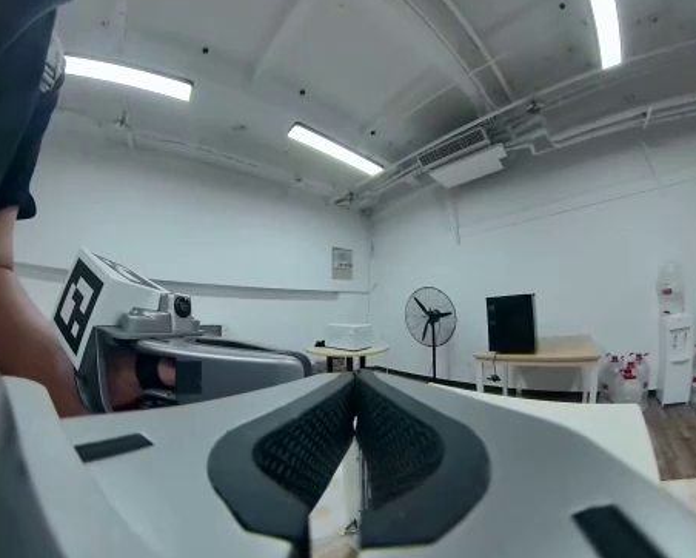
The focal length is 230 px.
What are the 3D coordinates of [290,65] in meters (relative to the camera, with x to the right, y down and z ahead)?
(-0.612, -2.091, 1.740)

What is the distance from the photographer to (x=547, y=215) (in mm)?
2128

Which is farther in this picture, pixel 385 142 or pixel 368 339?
pixel 385 142

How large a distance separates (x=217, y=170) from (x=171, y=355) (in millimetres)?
3518

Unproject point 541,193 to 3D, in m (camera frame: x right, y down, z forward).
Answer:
(2.348, -1.015, 2.168)

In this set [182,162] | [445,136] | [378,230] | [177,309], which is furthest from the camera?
[378,230]

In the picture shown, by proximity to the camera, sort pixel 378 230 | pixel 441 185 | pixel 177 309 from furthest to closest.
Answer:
pixel 378 230 → pixel 441 185 → pixel 177 309

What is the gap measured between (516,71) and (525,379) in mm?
3598

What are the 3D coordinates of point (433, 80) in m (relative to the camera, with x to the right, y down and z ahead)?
(0.890, -2.110, 1.875)

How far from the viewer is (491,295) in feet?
8.749

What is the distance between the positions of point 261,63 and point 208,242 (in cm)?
212.2

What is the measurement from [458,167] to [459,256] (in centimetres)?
123.3

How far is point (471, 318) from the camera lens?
2.856m

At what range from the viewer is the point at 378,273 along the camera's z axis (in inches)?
169.11

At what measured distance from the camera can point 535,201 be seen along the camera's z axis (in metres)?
2.236

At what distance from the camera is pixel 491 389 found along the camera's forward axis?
7.771ft

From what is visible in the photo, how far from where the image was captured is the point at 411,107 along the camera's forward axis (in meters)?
2.292

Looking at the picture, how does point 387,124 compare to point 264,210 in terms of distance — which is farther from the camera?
point 264,210

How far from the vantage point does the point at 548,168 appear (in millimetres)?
2059

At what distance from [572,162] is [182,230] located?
188.81 inches

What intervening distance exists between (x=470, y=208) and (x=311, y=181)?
238.8 centimetres

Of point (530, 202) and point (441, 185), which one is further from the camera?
point (441, 185)

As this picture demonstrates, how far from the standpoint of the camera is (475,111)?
223.0cm
